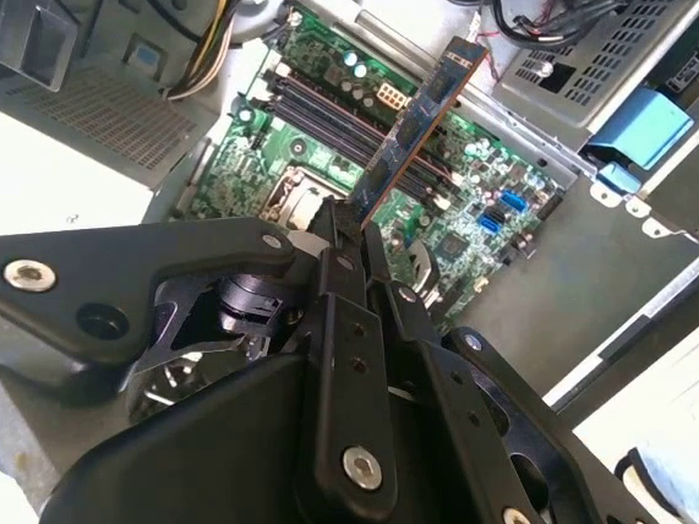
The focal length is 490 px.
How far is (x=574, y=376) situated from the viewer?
0.878 ft

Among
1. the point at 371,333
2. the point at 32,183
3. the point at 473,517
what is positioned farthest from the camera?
the point at 32,183

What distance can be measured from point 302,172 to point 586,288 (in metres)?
0.211

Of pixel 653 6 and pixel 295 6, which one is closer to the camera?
pixel 653 6

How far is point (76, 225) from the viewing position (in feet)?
0.738

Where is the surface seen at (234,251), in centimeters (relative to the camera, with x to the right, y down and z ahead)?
(-2.4, -0.2, 10.1)

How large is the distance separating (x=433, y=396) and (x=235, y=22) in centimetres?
31.1

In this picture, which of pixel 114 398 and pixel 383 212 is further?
pixel 383 212

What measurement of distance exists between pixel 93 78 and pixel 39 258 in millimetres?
259

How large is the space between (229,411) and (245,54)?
309mm

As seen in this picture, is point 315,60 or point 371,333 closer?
point 371,333

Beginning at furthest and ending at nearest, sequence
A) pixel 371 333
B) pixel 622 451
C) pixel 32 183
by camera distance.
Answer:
pixel 622 451, pixel 32 183, pixel 371 333

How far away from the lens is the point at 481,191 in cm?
37.4

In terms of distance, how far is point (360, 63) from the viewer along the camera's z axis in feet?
1.061

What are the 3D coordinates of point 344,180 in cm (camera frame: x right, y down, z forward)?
(-0.4, -6.2, 36.7)

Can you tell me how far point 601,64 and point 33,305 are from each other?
26.8 cm

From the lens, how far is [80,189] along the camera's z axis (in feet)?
0.702

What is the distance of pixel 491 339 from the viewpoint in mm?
381

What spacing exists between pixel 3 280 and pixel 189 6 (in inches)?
12.15

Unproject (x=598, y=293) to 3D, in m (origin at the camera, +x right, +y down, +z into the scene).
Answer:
(0.157, 0.020, 0.310)

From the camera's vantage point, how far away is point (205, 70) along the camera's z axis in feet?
1.044

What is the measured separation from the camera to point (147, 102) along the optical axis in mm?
296

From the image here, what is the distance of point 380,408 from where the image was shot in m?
0.076
